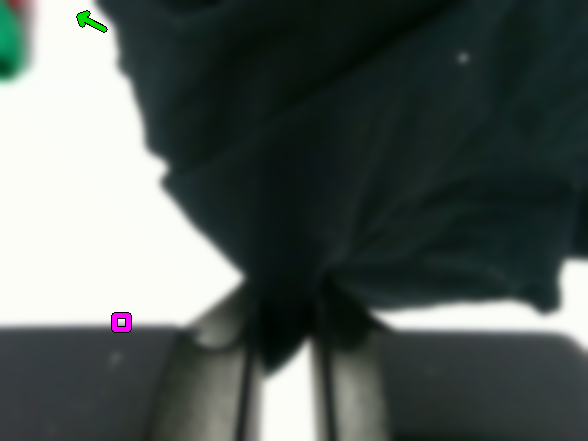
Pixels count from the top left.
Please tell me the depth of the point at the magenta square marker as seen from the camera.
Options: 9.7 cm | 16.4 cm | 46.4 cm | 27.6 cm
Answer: 27.6 cm
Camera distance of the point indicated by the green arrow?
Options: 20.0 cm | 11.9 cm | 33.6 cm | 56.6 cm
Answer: 20.0 cm
